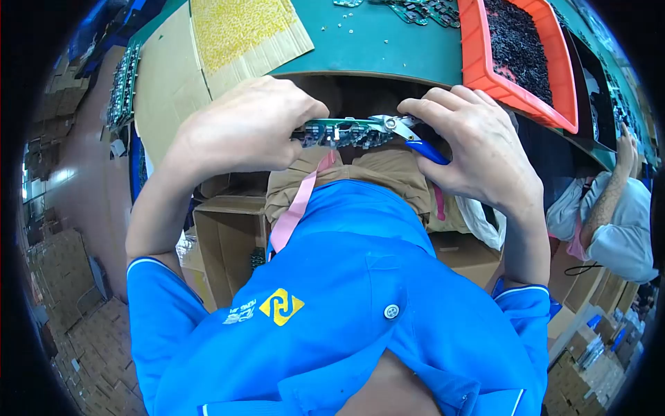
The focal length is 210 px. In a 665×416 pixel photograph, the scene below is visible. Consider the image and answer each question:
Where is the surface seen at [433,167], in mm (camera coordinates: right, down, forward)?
(84, -51, 183)

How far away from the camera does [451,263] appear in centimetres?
79.0

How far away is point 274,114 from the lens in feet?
0.43

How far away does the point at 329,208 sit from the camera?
33.3 cm

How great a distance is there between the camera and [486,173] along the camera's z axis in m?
0.14

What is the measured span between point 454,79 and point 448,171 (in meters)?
0.17

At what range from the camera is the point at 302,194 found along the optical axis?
0.37 metres

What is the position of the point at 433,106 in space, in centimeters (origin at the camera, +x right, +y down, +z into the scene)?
(7.4, -9.7, 14.7)

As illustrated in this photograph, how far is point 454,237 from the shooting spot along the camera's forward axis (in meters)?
0.89

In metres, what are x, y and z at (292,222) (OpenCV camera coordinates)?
(-0.081, 0.001, 0.329)

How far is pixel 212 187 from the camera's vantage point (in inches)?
29.06

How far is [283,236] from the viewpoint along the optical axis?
12.53 inches

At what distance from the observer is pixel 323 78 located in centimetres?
43.6

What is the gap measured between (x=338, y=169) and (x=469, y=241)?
2.509 ft
